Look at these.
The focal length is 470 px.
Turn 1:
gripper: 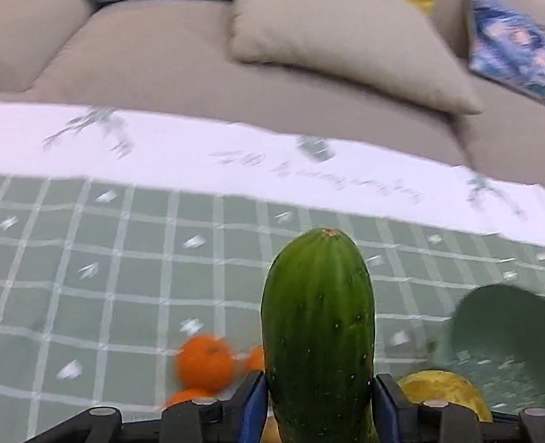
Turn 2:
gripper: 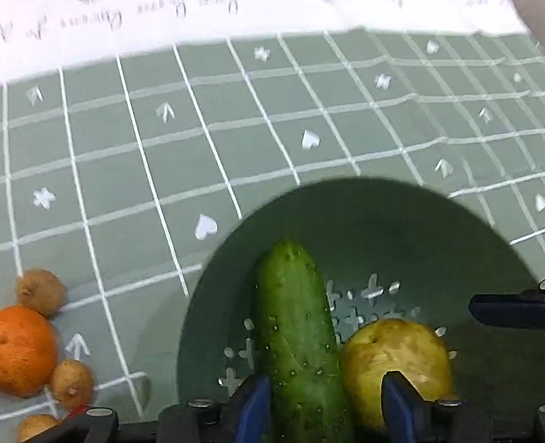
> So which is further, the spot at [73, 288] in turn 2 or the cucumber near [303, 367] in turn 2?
spot at [73, 288] in turn 2
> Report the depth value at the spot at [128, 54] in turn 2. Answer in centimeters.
35.7
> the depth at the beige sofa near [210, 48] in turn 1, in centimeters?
76.2
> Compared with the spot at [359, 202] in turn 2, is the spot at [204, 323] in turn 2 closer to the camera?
yes
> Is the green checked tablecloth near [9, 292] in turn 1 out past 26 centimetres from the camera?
yes
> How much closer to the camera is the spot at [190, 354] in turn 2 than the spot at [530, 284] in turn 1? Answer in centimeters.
34.7
